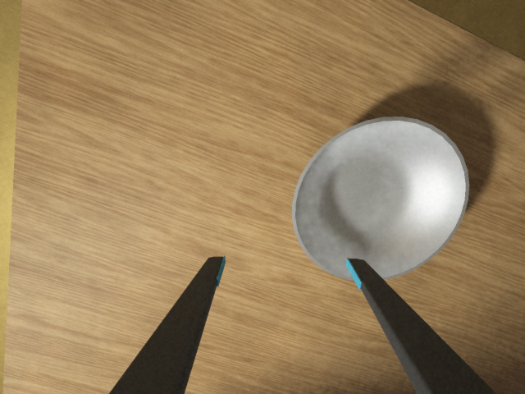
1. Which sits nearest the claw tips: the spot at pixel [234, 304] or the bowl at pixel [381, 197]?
the bowl
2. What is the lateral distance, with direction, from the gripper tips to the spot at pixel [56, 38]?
left: 0.190 m
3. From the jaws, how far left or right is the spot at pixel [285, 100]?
right: 0.006 m
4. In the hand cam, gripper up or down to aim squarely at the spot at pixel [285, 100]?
up
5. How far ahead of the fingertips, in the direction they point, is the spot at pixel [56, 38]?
0.117 m
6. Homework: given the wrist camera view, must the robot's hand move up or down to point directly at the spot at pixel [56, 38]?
up
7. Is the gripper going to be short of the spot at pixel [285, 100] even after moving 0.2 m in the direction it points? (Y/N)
N
